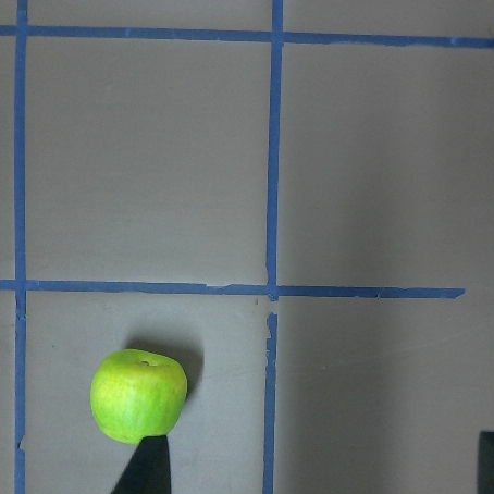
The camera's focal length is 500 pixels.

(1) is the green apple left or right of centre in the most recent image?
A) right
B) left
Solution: B
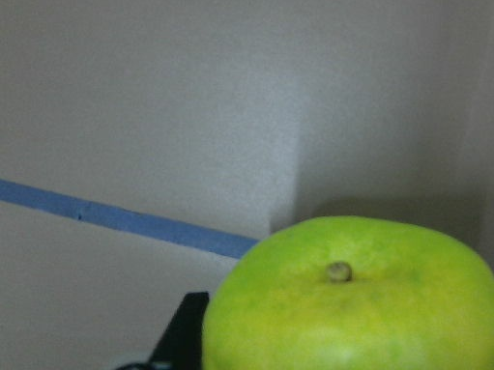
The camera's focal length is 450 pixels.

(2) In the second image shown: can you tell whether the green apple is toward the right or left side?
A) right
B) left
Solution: A
